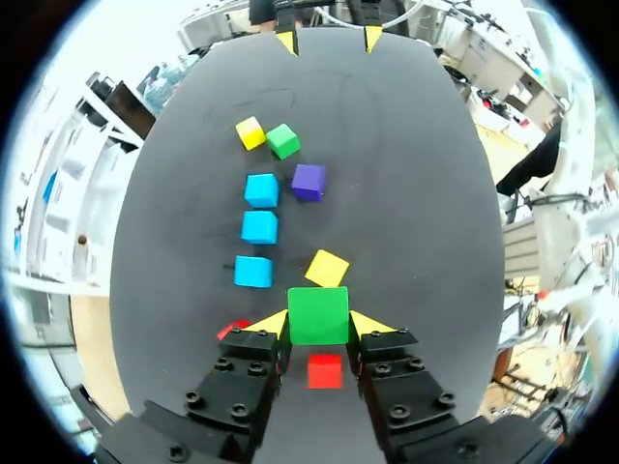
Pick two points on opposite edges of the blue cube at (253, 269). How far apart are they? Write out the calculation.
Actual size: about 3.0 cm
Endpoints: (252, 287), (255, 257)
Size in pixels = sqrt((255 - 252)^2 + (287 - 257)^2) = 30 px
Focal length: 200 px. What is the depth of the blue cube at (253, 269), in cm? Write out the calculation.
Distance from the camera = focal length * actual size / size in pixels = 200 * 3.0 / 30 = 20.0 cm
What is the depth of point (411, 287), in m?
0.213
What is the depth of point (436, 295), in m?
0.208
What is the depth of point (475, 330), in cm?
19.3
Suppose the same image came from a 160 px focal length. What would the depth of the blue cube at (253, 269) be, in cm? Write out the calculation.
Distance from the camera = focal length * actual size / size in pixels = 160 * 3.0 / 30 = 16.0 cm
